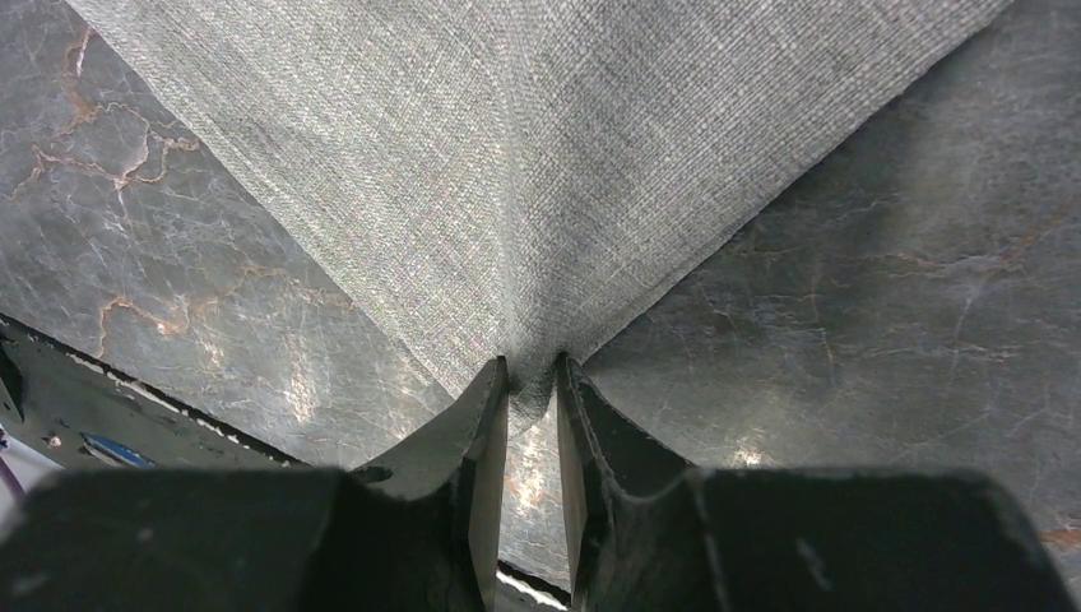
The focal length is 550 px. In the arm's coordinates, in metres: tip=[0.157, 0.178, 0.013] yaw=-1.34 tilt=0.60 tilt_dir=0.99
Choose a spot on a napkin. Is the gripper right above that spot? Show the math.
Napkin: pixel (509, 167)
Going straight down, the gripper lands at: (533, 367)
Gap right in the image ~ -0.005 m
Gap up in the image ~ 0.054 m
Image right, in the arm's axes = (cos(yaw), sin(yaw)) = (cos(-1.34), sin(-1.34)) = (0.229, -0.973)
Image up, in the arm's axes = (-sin(yaw), cos(yaw)) = (0.973, 0.229)
Move = gap right * image right + gap up * image up = -0.005 * (0.229, -0.973) + 0.054 * (0.973, 0.229) = (0.051, 0.017) m
Goal = tip + move = (0.157, 0.178) + (0.051, 0.017) = (0.208, 0.195) m
Length of the move = sqrt(0.051**2 + 0.017**2) = 0.054 m
Lined up (within 0.02 m)? 0.054 >= 0.02, so no
